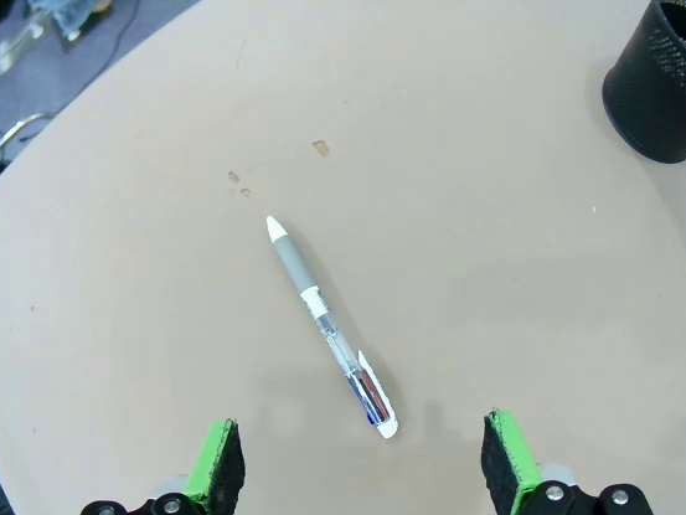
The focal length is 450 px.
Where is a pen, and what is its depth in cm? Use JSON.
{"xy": [356, 369], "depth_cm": 23.8}
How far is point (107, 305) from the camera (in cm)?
27.1
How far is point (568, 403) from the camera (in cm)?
22.5
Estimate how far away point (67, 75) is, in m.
1.361
